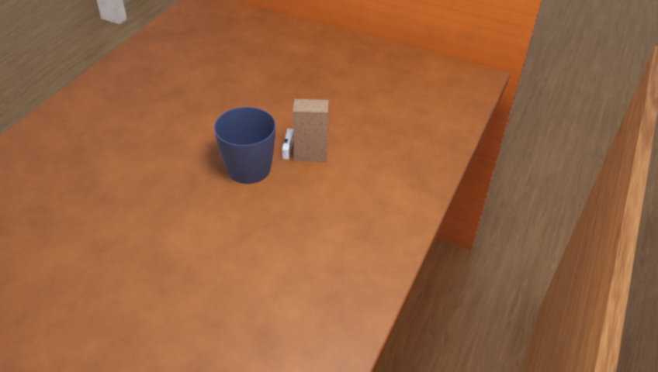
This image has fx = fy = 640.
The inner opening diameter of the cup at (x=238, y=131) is 9.1 centimeters.
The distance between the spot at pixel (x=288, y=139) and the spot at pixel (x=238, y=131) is 8.4 centimeters.
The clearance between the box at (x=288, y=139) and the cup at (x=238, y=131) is 2.0 centimeters.
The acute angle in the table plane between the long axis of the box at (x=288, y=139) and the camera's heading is 6 degrees.
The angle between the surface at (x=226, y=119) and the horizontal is 86 degrees.
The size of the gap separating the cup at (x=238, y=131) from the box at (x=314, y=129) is 2.8 centimeters.
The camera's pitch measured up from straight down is 45 degrees.
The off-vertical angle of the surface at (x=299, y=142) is 0 degrees.
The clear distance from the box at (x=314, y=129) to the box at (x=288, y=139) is 0.6 centimeters.
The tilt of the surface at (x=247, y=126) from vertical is 7 degrees.
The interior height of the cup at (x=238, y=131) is 8.6 centimeters.
